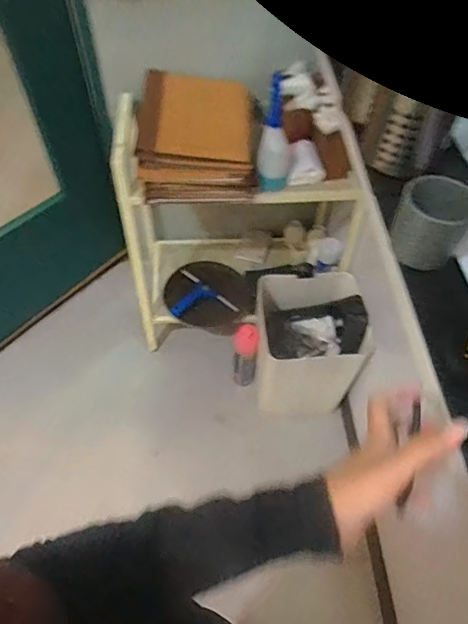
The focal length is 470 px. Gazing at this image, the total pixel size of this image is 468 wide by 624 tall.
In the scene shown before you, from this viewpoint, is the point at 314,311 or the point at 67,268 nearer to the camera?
the point at 314,311

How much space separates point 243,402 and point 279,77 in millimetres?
923

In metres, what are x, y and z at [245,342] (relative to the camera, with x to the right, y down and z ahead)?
(0.031, 0.085, 1.298)

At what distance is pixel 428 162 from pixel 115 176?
66.2 centimetres

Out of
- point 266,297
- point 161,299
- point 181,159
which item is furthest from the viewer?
point 161,299

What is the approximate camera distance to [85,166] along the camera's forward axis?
135.4cm

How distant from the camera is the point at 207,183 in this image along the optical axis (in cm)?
107.9

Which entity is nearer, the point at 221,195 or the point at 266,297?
the point at 221,195

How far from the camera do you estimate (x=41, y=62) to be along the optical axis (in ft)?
3.54

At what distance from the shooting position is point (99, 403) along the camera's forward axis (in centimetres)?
161.1

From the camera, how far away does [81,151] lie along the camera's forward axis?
1.31 m

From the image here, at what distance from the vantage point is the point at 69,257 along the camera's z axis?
152.0cm

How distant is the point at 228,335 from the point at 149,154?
0.67 meters

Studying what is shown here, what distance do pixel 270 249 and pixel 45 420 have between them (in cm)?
95.8

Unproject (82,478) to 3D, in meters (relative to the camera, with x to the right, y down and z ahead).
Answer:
(-0.505, 0.553, 1.561)

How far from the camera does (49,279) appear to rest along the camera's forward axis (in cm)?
152.0

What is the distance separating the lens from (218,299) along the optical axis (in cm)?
151.8

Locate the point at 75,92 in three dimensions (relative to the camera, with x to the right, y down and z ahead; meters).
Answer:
(-0.400, -0.553, 1.183)

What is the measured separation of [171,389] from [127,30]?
1028 mm

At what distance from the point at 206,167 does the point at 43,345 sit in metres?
0.91

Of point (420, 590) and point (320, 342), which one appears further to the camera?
point (320, 342)

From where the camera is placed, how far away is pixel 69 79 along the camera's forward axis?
115.0 centimetres

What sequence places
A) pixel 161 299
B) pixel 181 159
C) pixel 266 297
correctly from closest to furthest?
1. pixel 181 159
2. pixel 266 297
3. pixel 161 299
